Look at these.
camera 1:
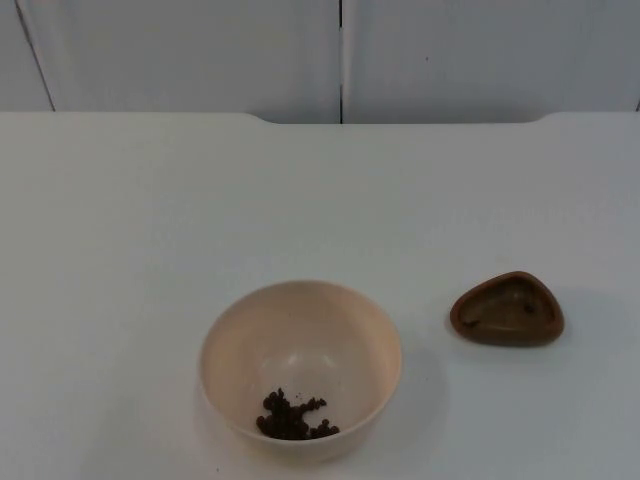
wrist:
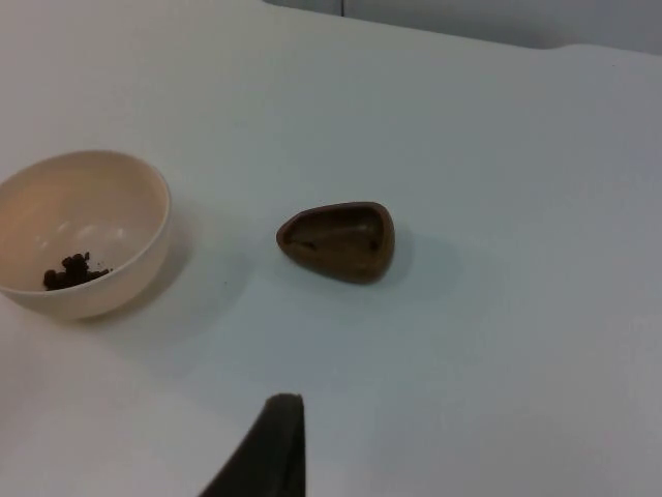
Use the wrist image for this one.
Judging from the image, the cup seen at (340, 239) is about 9 centimeters long.
